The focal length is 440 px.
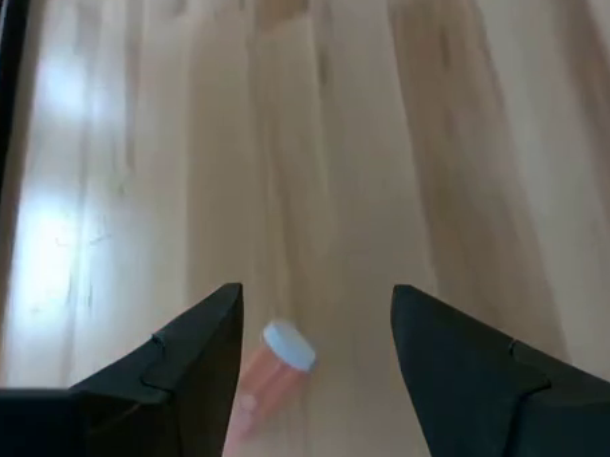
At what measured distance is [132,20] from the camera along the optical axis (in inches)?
12.99

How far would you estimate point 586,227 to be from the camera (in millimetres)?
178

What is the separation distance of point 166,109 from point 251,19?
0.081 meters

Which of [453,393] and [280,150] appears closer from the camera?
[453,393]

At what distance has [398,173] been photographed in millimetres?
214

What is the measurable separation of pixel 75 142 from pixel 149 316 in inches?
6.20

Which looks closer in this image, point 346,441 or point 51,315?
point 346,441

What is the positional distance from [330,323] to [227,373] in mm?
125

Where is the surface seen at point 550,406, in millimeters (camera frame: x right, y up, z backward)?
(31, -23, -56)

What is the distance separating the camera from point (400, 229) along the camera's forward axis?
20.6 cm

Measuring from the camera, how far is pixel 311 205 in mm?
227

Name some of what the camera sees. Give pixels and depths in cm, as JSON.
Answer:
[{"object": "pink medicine bottle", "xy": [266, 369], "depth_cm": 21.2}]

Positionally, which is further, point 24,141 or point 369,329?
point 24,141

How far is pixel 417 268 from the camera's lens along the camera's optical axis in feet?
0.650

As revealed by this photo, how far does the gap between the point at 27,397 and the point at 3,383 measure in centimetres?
31.6

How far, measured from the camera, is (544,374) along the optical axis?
65mm

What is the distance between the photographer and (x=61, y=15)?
372 millimetres

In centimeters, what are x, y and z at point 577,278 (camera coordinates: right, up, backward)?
(10.7, -2.0, -17.4)
